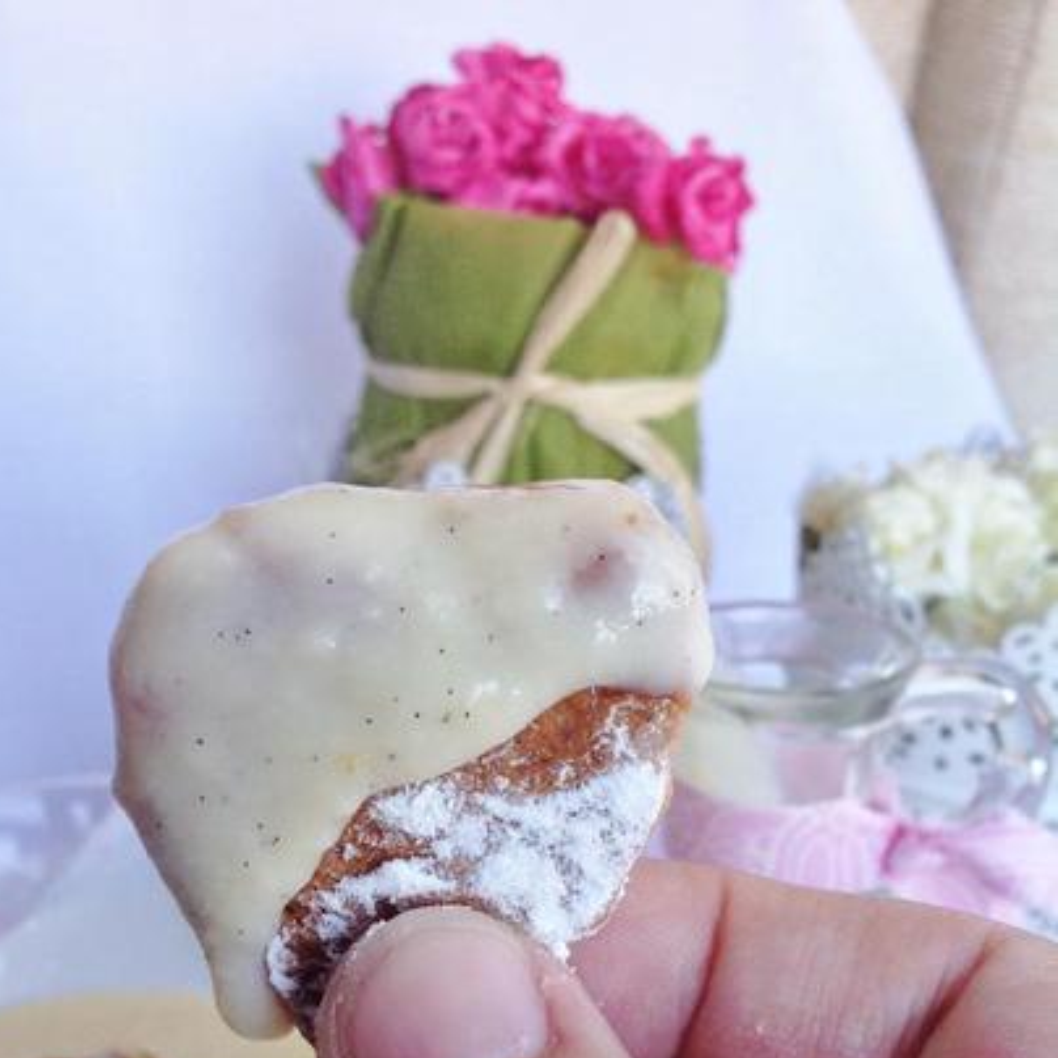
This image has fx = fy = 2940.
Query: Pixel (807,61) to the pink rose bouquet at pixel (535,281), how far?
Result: I get 198 millimeters.
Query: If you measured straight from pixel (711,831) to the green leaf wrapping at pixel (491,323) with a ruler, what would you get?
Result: Close to 108 millimeters.
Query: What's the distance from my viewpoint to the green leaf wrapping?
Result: Maybe 566 millimeters.
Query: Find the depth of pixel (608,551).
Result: It's about 377 millimeters away.
